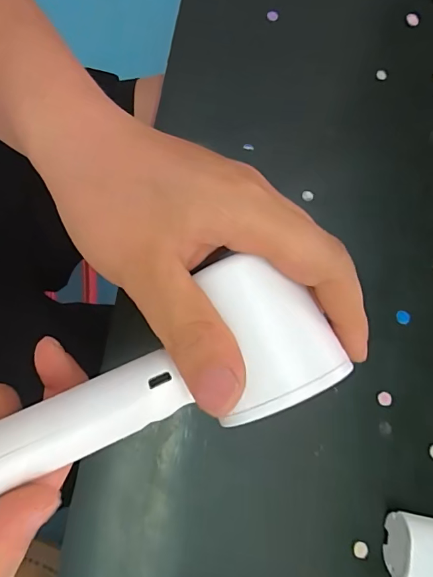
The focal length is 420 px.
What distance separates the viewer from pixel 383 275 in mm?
298

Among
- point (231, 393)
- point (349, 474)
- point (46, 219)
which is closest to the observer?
point (231, 393)

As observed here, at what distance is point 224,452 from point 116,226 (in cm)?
18.0

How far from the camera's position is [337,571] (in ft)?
0.94

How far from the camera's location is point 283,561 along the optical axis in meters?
0.28

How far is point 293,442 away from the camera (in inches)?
11.27

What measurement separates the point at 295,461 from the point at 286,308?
151 millimetres

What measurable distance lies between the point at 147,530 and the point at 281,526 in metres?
0.08

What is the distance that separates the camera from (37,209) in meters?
0.43

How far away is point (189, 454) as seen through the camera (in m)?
0.28

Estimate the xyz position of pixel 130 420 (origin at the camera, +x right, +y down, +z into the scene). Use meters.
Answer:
(-0.033, 0.046, 0.163)

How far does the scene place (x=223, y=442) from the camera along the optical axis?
281 mm

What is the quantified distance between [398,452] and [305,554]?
0.261ft

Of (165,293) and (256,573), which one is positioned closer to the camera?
(165,293)

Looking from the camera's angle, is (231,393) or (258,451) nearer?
(231,393)

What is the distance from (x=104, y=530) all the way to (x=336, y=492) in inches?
5.31

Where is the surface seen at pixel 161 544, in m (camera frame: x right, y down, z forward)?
(-0.035, 0.138, 0.270)

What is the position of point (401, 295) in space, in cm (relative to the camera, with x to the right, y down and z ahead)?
(11.7, -0.1, 30.1)

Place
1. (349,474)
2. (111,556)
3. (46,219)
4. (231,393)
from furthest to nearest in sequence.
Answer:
(46,219) > (349,474) > (111,556) > (231,393)

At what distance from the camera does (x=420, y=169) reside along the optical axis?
1.006ft

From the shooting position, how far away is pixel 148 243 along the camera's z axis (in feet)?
0.49

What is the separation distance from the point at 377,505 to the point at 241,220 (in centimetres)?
21.5
